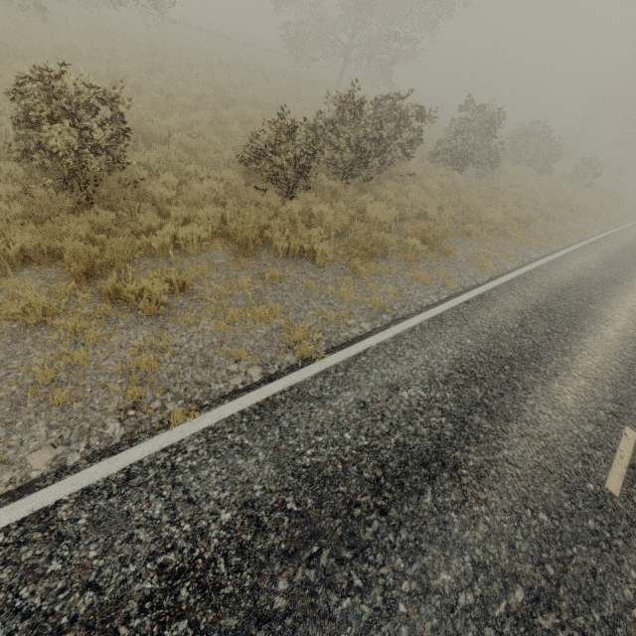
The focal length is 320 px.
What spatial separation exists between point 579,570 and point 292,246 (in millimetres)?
6448

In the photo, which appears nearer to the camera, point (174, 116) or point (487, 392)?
point (487, 392)

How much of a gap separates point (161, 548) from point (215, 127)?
12.0m

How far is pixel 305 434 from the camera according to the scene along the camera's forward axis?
149 inches

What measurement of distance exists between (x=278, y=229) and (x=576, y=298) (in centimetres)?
855

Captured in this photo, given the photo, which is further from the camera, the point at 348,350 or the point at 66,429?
the point at 348,350

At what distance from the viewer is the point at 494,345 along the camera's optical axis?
6.21 m

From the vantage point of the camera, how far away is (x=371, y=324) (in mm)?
5973

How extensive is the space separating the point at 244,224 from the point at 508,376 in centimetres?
604

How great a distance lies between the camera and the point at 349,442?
3.85 metres

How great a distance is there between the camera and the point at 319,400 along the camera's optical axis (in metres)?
4.21

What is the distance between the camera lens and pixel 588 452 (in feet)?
15.5

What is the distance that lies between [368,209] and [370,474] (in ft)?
23.1

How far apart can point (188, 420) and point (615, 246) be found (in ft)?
64.6

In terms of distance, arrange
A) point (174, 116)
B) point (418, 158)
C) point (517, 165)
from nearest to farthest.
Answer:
point (174, 116) → point (418, 158) → point (517, 165)

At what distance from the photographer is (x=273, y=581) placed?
2.69 m

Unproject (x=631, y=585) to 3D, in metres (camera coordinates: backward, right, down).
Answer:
(-3.45, 3.40, 2.91)

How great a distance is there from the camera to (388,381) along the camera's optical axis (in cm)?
479

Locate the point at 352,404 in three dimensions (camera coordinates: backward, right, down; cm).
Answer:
(-429, 46, 117)

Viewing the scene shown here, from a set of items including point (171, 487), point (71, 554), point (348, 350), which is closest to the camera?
point (71, 554)

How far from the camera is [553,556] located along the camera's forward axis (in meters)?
3.45

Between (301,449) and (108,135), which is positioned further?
(108,135)
